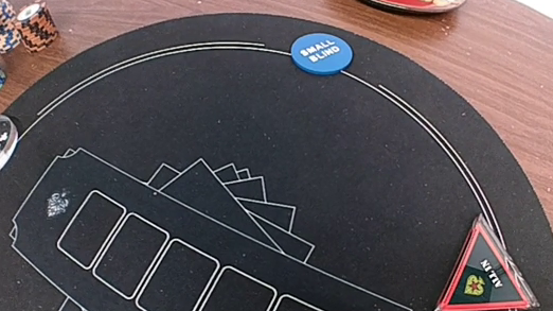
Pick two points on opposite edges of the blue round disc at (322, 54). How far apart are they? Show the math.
True size ≈ 4.8 cm
Edge pixels: (291, 54), (352, 54)
Apparent size = 352 − 291 = 61 px
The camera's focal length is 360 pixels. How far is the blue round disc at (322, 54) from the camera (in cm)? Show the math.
Depth = focal length × true size / apparent size = 360 × 4.8 / 61 = 28.3 cm
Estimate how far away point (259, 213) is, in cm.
20.8
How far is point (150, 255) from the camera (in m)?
0.191
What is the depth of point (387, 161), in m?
0.231
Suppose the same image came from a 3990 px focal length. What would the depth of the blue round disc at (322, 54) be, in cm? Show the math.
Depth = focal length × true size / apparent size = 3990 × 4.8 / 61 = 314.0 cm
